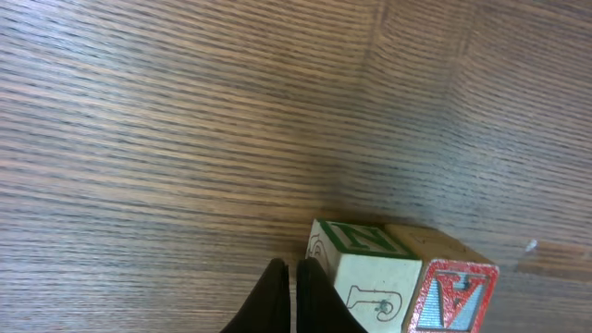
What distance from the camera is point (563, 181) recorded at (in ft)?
0.458

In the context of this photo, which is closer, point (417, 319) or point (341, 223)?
point (417, 319)

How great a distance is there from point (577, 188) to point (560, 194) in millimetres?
10

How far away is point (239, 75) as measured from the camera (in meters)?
0.102

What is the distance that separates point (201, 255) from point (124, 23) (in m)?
0.082

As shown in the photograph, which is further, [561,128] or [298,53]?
[561,128]

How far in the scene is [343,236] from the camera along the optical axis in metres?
0.104

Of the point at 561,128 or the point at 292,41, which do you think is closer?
the point at 292,41

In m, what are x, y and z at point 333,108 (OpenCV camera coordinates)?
(0.013, -0.022, 0.111)

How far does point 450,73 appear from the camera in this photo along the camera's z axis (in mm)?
118

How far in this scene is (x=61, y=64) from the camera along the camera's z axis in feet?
0.298

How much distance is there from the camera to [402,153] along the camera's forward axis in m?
0.120

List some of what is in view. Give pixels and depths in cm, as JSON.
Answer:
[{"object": "green-lettered block", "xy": [365, 272], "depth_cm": 9.1}, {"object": "red-lettered block", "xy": [453, 296], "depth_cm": 9.7}]

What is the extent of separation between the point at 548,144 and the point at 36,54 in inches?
7.79

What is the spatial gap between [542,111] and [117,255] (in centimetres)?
18.1

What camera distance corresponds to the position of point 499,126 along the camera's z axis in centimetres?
12.7

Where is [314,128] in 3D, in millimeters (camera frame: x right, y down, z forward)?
(6, -14, 110)

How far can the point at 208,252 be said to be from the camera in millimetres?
112
